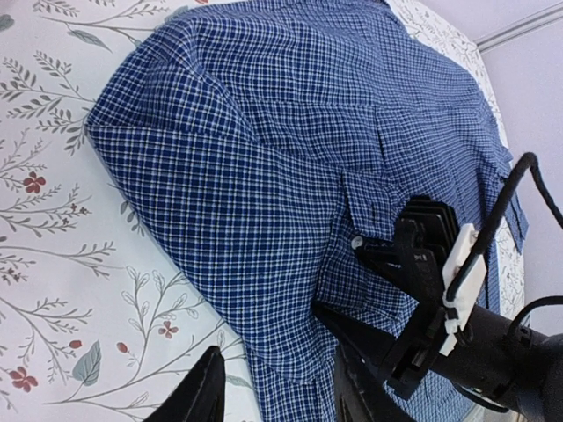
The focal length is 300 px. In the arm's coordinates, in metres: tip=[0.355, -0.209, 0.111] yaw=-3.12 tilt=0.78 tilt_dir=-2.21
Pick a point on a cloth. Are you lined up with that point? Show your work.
Cloth: pixel (268, 131)
Going straight down, the gripper lands at: (195, 305)
Error right in the image: about 0.051 m
Error up in the image: about 0.126 m
Image right, in the arm's axes = (cos(yaw), sin(yaw)) = (cos(-3.12), sin(-3.12)) = (-1.000, -0.022)
Image up, in the arm's axes = (-sin(yaw), cos(yaw)) = (0.022, -1.000)
Move = error right * image right + error up * image up = 0.051 * (-1.000, -0.022) + 0.126 * (0.022, -1.000) = (-0.048, -0.127) m
New position = tip + move = (0.355, -0.209) + (-0.048, -0.127) = (0.307, -0.336) m
Length of the move = sqrt((-0.048)^2 + (-0.127)^2) = 0.136 m
Lined up (within 0.02 m)? 0.136 >= 0.02, so no
